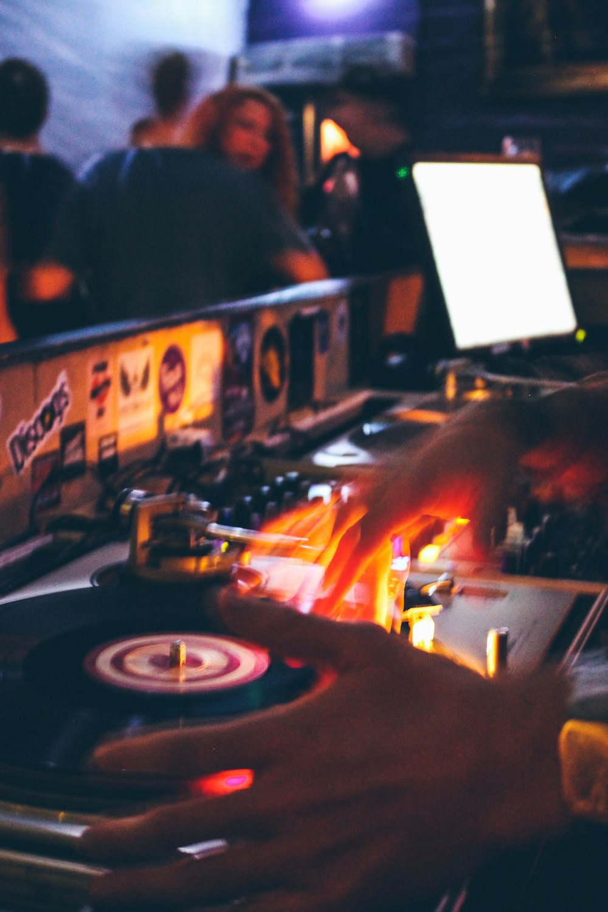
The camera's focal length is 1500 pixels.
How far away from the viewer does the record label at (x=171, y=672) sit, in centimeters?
Roughly 82.1 cm.
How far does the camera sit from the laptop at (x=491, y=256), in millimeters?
Estimated at 1545 mm.
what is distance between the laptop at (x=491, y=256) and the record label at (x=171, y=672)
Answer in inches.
approx 32.9 in
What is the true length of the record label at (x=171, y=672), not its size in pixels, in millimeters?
Estimated 102 mm.
